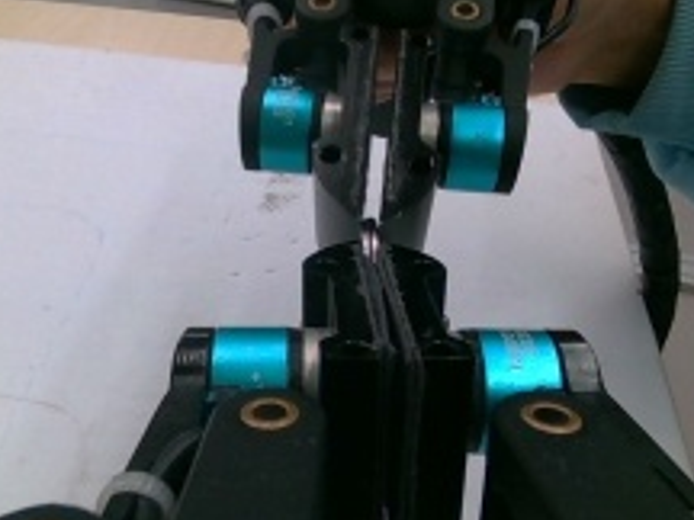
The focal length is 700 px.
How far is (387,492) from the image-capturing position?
86 mm

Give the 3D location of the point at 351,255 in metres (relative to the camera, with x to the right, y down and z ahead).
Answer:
(0.001, -0.001, 0.113)

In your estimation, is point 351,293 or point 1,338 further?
point 1,338

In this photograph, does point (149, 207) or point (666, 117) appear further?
point (149, 207)

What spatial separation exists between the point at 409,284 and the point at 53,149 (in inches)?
15.85

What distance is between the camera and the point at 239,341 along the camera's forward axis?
0.087 m

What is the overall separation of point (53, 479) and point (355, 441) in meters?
0.242

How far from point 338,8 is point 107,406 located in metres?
0.240

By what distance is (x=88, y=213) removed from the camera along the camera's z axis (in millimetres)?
400

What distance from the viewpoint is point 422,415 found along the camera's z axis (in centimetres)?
8.1

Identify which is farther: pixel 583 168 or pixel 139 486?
pixel 583 168

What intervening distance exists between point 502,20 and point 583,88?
0.451ft

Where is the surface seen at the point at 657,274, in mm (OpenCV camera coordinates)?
(168, 8, 391)

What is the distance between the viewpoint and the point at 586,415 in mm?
72

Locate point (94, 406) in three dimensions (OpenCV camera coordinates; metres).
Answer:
(-0.115, 0.066, 0.307)

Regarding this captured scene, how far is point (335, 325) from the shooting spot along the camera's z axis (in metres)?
0.091

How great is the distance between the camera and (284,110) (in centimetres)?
12.0

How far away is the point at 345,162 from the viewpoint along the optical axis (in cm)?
12.4

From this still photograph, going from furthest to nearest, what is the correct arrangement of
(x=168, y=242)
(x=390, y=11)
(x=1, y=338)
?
(x=168, y=242), (x=1, y=338), (x=390, y=11)

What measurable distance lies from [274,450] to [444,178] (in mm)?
69

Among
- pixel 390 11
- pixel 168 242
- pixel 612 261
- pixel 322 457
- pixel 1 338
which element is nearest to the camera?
pixel 322 457

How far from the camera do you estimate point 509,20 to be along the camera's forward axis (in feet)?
0.445

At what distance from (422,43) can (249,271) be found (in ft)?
0.849
